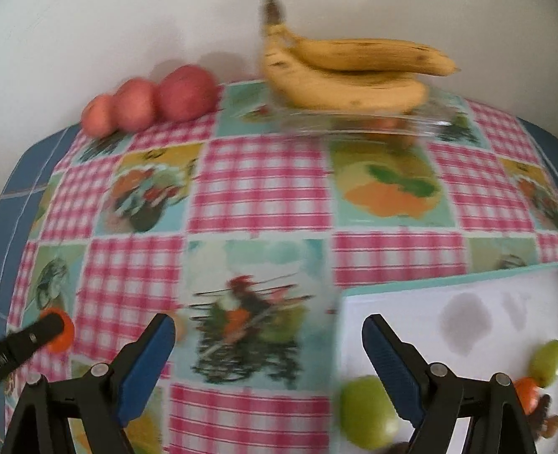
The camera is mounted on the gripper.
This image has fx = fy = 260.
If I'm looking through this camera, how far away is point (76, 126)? I'd estimate 36.6 cm.
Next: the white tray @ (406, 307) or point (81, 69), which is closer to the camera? It's the white tray @ (406, 307).
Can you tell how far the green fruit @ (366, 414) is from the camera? The depth is 11.2 cm.
